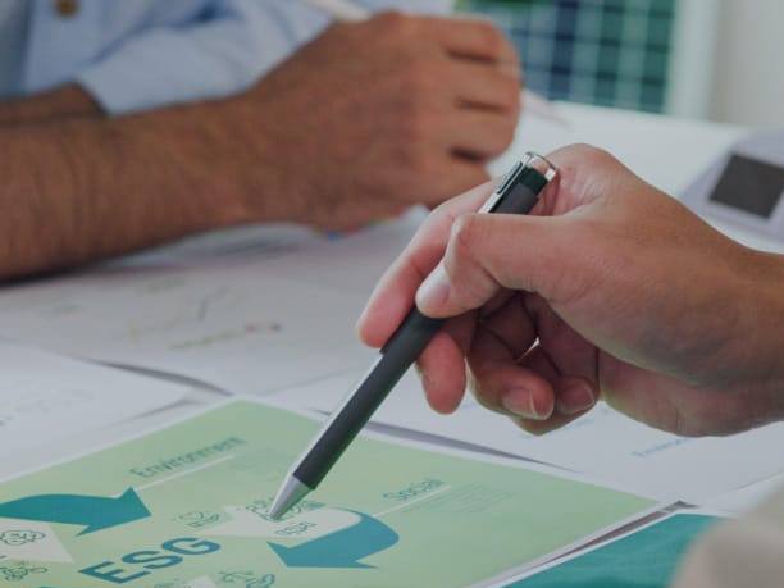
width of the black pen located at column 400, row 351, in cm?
About 1 cm, judging by the image.

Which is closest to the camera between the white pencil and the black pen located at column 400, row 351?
Looks like the black pen.

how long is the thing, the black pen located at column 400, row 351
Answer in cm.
Around 14 cm, longest side.

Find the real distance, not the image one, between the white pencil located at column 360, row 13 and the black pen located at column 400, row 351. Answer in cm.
Straight line: 41 cm.

